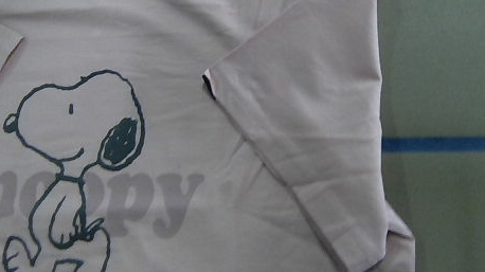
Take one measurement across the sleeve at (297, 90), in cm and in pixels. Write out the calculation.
Real span: about 12.2 cm
Endpoints: (210, 90), (379, 91)
Apparent span = sqrt((379 - 210)^2 + (91 - 90)^2) = 169 px
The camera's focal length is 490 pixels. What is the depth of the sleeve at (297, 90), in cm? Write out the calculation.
Depth = focal length * real span / apparent span = 490 * 12.2 / 169 = 35.4 cm
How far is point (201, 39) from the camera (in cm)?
37.6
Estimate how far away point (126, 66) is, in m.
0.38
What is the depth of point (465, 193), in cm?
31.0
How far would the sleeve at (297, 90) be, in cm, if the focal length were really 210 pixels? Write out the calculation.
Depth = focal length * real span / apparent span = 210 * 12.2 / 169 = 15.2 cm
